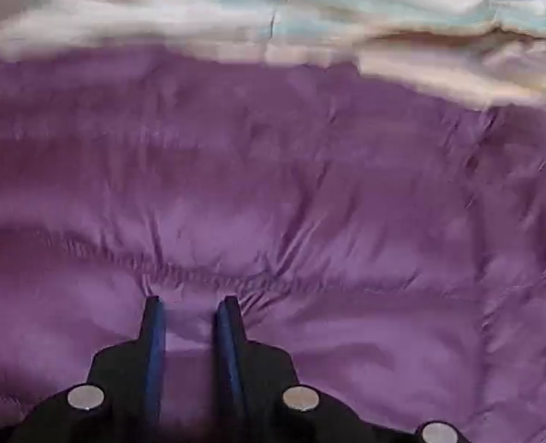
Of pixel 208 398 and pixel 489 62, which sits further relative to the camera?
pixel 489 62

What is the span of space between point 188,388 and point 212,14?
0.547m

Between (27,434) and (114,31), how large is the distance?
54.9cm

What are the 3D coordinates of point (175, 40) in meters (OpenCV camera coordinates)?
(-0.099, -0.192, 0.446)

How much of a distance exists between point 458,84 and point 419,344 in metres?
0.297

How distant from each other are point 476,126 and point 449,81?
5.48 inches

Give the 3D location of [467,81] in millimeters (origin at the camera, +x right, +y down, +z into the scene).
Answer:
(178, -119, 367)

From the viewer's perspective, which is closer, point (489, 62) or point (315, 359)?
point (315, 359)

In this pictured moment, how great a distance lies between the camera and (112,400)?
76 millimetres

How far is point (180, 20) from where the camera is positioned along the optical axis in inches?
21.48

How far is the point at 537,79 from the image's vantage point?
0.352 meters

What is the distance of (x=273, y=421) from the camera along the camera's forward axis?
0.076m

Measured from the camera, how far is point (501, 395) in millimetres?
131

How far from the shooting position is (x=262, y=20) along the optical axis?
1.774ft

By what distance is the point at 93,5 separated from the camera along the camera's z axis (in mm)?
638

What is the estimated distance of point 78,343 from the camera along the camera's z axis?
11.1cm

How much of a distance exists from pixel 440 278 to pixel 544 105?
0.933 feet

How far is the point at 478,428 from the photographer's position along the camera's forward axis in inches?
4.80

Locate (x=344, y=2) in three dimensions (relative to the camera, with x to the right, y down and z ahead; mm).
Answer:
(153, -420, 811)

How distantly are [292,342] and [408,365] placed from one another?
37 millimetres
